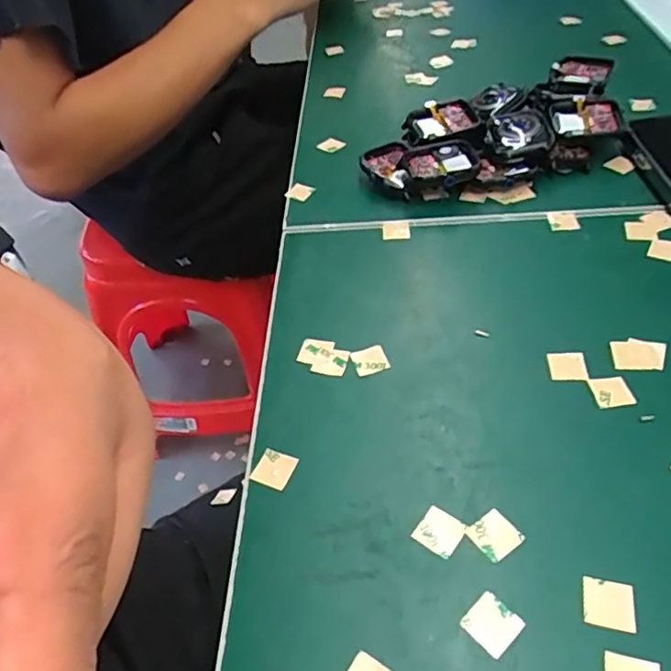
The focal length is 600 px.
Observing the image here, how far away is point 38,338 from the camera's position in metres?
0.112

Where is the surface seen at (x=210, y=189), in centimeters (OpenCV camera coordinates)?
(-15.5, -18.1, 74.0)

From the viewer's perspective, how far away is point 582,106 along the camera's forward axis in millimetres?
382

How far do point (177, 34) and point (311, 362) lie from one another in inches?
18.72

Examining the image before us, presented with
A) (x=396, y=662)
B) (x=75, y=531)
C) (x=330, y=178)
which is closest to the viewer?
(x=75, y=531)

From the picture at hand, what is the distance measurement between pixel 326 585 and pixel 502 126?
0.967 feet

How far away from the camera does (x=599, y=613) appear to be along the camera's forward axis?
0.630 feet

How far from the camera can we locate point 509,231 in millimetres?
343

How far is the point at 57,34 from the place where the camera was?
48.6 cm

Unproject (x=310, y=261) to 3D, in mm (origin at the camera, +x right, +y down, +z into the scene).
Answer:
(-14, -42, 337)

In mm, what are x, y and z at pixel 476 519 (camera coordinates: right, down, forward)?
(51, 67, 218)

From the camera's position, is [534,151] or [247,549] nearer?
[247,549]

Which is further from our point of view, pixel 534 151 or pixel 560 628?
pixel 534 151

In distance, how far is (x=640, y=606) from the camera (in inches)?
7.62

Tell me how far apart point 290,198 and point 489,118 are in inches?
5.48

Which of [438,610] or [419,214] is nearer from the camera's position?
[438,610]

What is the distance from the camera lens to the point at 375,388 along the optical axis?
0.879 feet

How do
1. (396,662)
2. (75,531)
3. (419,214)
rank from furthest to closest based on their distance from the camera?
(419,214) → (396,662) → (75,531)

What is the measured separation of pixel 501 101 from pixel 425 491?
0.962 ft

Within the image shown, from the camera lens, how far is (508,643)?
19.0 centimetres

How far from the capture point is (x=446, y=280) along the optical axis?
1.037 ft

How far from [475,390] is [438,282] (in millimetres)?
75

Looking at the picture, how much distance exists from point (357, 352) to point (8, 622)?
0.663ft
